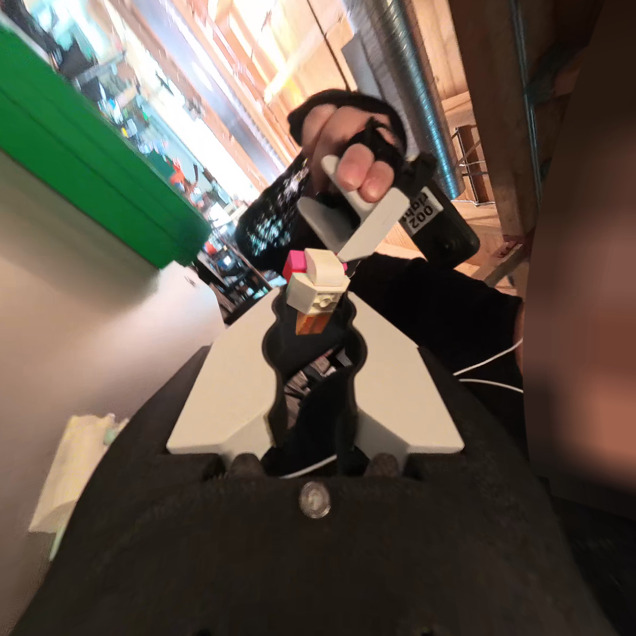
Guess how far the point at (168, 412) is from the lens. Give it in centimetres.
Looks like 7.1 centimetres.
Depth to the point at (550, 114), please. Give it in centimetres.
Maybe 208.8 centimetres.
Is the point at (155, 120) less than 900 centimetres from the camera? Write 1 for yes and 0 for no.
1
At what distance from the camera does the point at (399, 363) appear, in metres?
The point at (399, 363) sits about 0.087 metres away.
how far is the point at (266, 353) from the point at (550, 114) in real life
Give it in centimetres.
Approximately 315.2 centimetres.
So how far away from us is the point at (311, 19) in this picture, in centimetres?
That's 325.0 centimetres.
